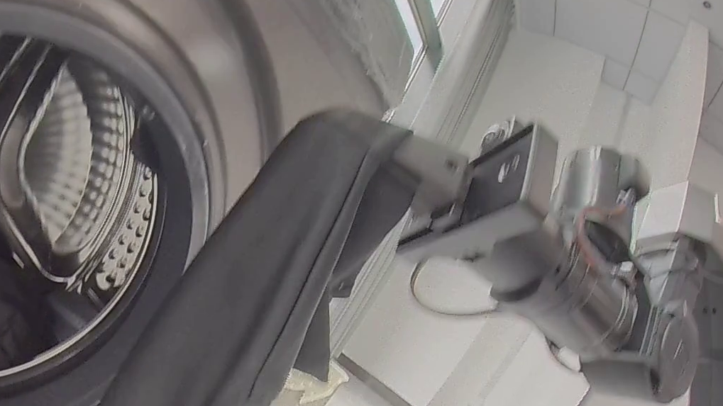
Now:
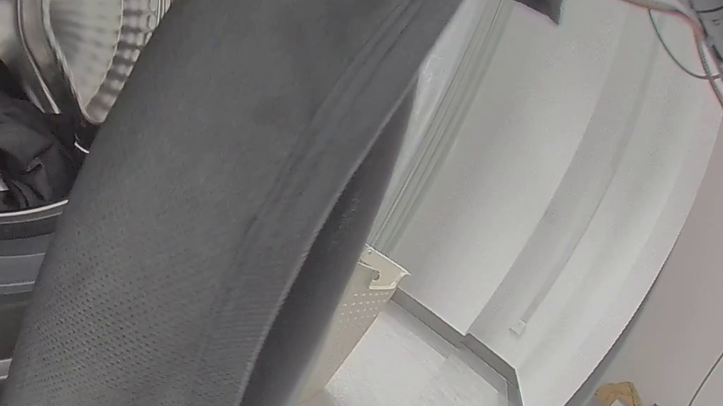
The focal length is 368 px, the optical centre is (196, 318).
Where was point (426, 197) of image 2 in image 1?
[389, 278]
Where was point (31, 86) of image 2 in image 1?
[7, 229]
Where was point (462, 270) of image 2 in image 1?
[421, 349]
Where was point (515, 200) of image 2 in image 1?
[474, 283]
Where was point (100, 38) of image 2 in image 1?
[68, 185]
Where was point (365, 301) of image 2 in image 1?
out of view
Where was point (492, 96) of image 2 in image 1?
hidden
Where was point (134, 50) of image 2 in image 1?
[99, 193]
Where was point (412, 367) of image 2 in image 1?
out of view
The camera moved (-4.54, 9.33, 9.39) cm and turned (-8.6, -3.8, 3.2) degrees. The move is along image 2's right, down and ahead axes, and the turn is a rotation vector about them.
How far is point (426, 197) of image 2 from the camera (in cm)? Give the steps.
Match in image 1: (389, 278)
Lens distortion: too large to triangulate
Depth ≈ 202.6 cm
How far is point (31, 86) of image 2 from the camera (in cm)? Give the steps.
Match in image 1: (7, 229)
Lens distortion: too large to triangulate
Depth ≈ 36.4 cm
